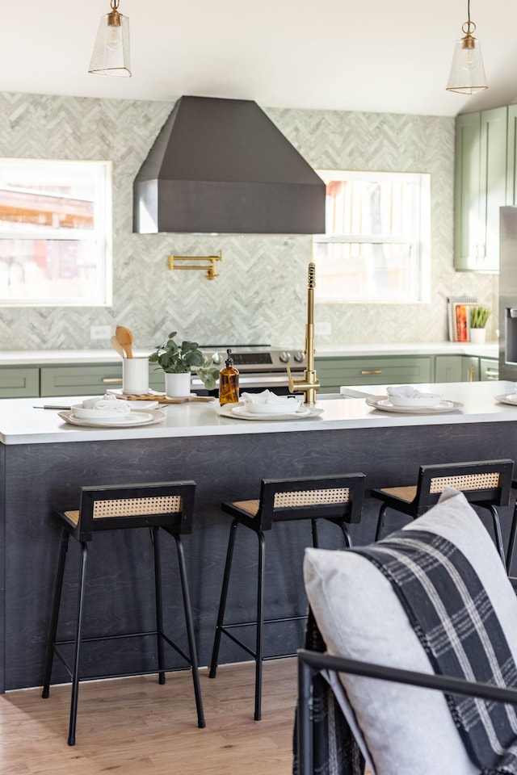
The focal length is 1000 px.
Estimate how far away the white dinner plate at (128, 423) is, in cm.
322.3
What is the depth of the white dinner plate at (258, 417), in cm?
338.7
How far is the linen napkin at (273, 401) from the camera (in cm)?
337.3
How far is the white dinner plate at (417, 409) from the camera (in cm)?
358.6
